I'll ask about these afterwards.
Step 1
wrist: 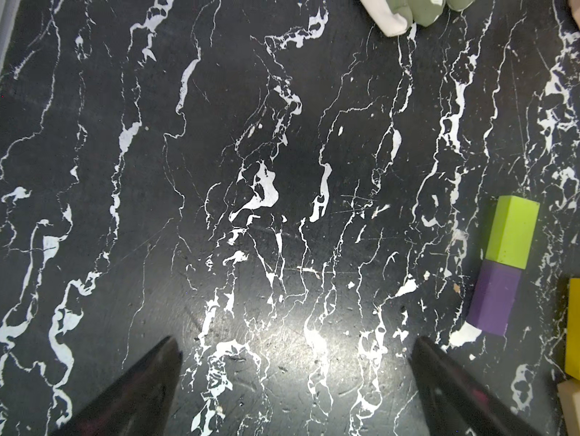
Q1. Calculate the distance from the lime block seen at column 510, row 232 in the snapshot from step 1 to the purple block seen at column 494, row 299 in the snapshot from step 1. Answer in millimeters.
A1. 60 millimetres

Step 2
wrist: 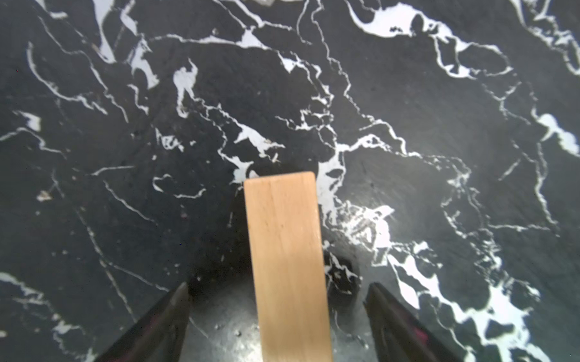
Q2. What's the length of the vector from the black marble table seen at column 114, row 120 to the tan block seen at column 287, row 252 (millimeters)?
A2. 91 millimetres

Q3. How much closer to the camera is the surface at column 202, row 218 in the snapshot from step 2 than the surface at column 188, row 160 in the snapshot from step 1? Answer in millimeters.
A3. 124 millimetres

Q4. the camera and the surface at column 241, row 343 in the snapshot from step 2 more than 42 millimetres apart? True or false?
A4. True

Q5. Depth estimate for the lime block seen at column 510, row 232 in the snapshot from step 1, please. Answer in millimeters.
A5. 216 millimetres

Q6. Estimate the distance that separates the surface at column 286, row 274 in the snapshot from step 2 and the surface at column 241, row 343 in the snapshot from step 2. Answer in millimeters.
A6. 46 millimetres

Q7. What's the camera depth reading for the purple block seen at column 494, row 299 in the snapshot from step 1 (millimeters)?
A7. 218 millimetres

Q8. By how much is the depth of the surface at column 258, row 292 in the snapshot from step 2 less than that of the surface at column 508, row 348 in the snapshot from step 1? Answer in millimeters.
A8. 150 millimetres

